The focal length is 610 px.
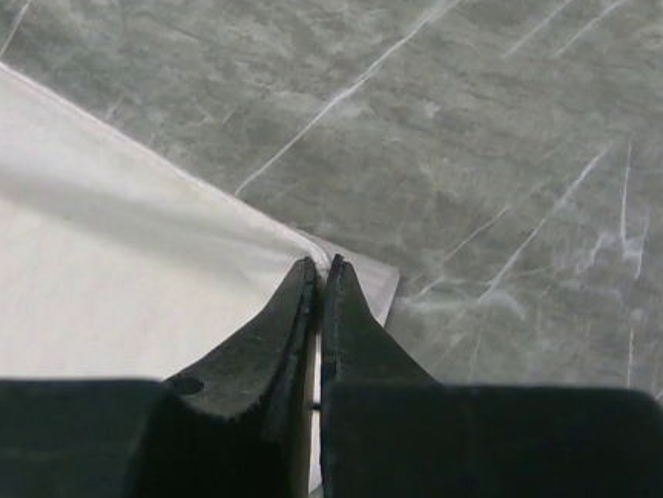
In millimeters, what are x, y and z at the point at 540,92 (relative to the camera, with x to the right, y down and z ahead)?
(106, -79, 298)

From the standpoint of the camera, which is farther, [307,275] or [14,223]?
[14,223]

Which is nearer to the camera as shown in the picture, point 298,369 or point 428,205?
point 298,369

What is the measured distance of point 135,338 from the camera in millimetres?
285

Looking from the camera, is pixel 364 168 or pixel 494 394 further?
pixel 364 168

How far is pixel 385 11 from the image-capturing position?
301 mm

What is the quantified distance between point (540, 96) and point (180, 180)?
18.3cm

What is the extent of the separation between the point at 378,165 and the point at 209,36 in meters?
0.108

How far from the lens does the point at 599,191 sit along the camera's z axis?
29.4 cm

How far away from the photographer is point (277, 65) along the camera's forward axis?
0.978ft

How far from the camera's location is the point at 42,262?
28.7 cm

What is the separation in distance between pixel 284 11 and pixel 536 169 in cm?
15.0

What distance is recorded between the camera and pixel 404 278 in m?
0.290

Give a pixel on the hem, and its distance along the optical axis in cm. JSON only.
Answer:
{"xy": [28, 235], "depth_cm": 28.8}

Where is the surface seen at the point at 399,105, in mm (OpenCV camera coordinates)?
(34, -72, 297)

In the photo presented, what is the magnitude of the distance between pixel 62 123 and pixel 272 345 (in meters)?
0.240

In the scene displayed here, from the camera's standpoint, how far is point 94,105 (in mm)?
296

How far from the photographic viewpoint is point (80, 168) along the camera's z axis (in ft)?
0.922
